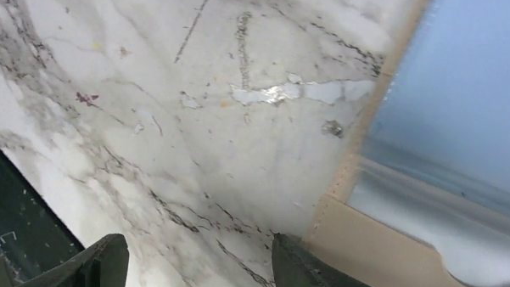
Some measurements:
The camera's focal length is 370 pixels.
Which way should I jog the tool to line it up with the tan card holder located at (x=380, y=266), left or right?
right
